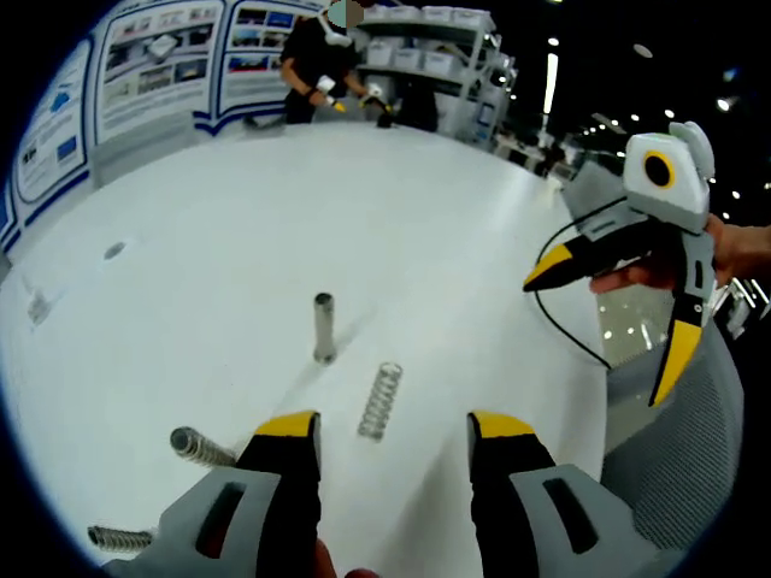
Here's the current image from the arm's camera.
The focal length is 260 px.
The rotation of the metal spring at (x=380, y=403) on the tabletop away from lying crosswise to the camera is 74 degrees.
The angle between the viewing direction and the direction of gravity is 48 degrees.
